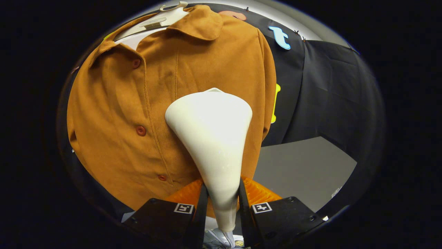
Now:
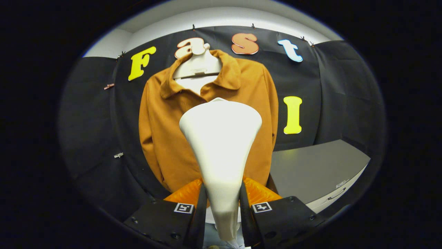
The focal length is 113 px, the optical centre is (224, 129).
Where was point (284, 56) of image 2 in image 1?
[271, 40]
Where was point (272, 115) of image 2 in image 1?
[266, 97]
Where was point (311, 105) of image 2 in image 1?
[289, 95]
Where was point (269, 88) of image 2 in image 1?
[265, 55]
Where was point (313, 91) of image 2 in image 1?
[293, 81]
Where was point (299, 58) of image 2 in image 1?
[287, 46]
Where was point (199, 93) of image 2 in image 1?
[135, 48]
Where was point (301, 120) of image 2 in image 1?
[276, 109]
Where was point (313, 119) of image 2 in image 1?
[288, 110]
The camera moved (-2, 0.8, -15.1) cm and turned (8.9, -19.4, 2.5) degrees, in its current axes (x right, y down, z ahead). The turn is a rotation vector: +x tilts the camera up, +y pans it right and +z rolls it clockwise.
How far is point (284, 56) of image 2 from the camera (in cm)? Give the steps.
Same point in image 1: (271, 40)
Lens distortion: too large to triangulate
Depth ≈ 59.0 cm
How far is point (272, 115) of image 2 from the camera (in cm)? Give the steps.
Same point in image 1: (266, 97)
Lens distortion: too large to triangulate
Depth ≈ 28.2 cm
